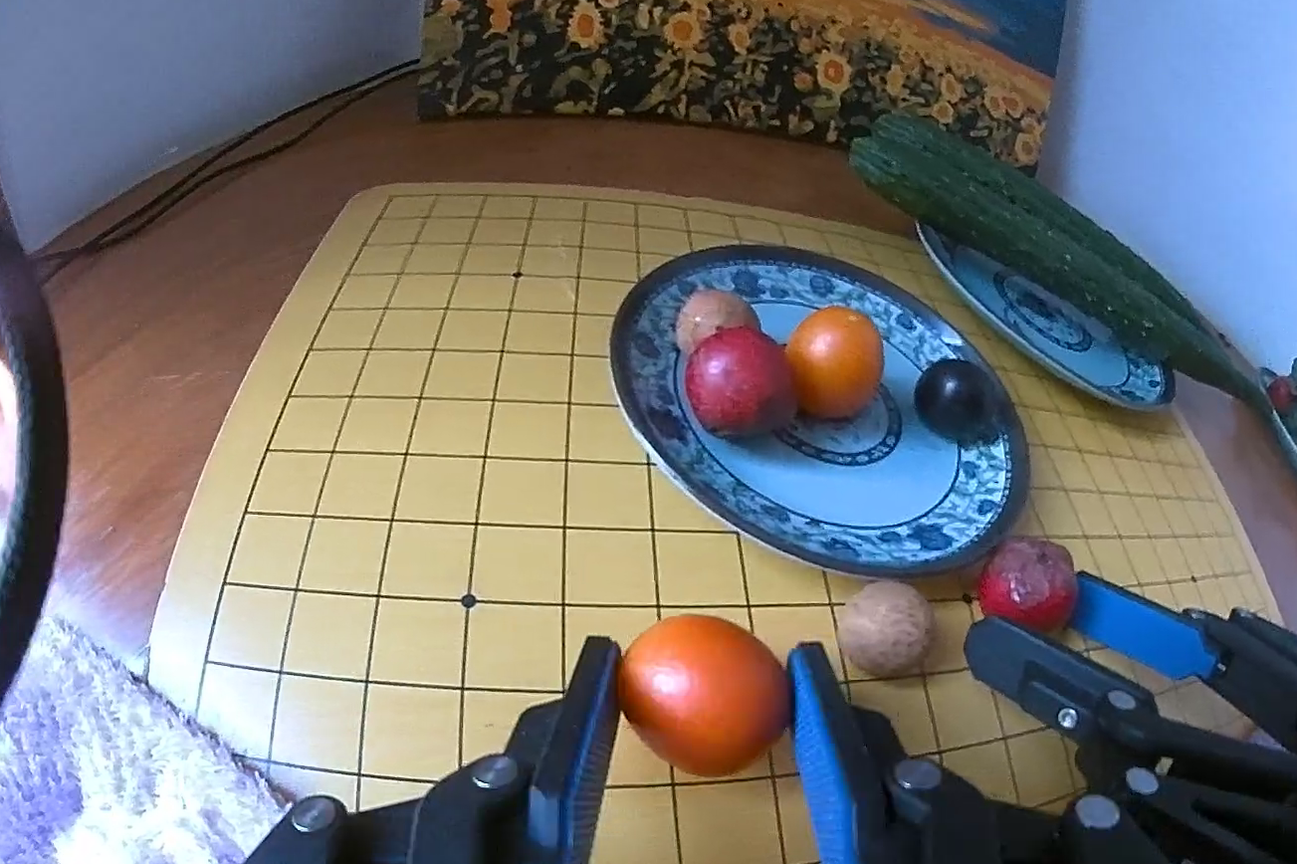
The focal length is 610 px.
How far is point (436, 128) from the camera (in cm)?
29.4
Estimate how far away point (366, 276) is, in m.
0.201
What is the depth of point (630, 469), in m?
0.173
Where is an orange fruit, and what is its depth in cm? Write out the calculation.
Pixel: (703, 693)
Endpoints: (643, 632), (764, 754)
Apparent size = √((764 − 643)² + (754 − 632)²) = 172 px
Real size ≈ 3.2 cm
Depth = focal length × real size ÷ apparent size = 610 × 3.2 ÷ 172 = 11.3 cm
